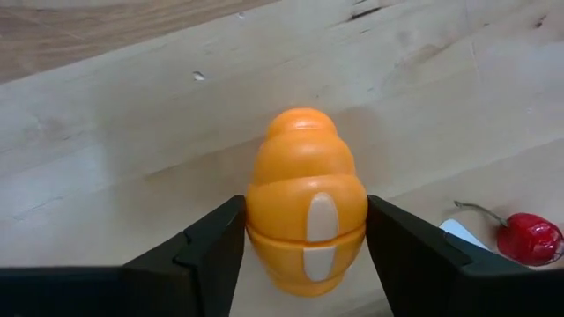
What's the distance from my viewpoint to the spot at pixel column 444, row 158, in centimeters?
12.6 centimeters, roughly.
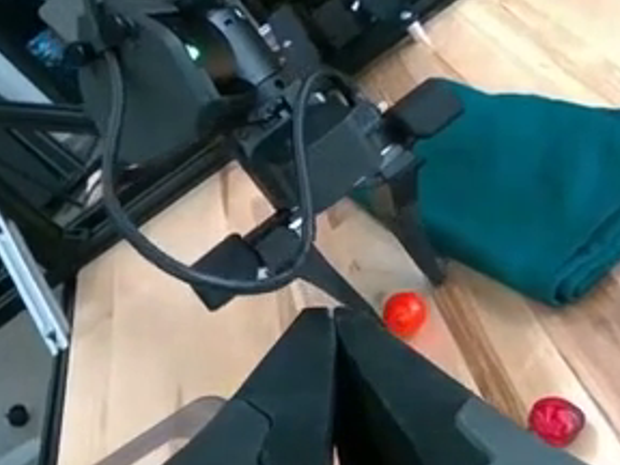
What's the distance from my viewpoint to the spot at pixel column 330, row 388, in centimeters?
7.9 centimeters, roughly.
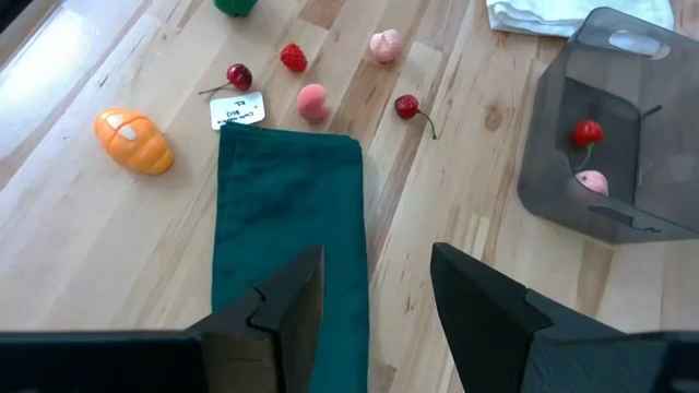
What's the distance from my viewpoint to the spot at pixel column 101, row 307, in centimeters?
27.0 centimeters, roughly.
